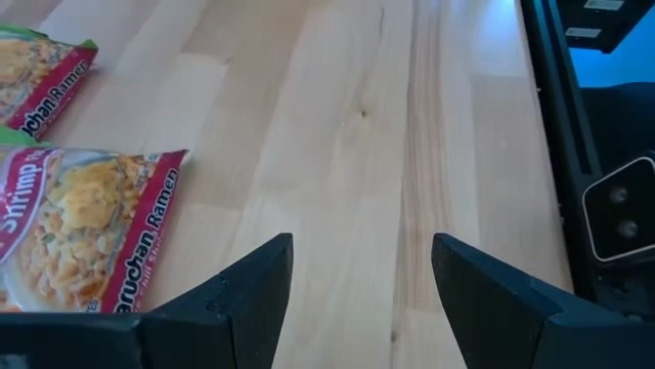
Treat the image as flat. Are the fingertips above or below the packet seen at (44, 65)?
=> Below.
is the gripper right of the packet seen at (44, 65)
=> Yep.
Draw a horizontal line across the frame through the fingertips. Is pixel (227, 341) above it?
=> Nope.
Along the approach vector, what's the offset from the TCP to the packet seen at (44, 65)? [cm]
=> Approximately 14.8 cm.
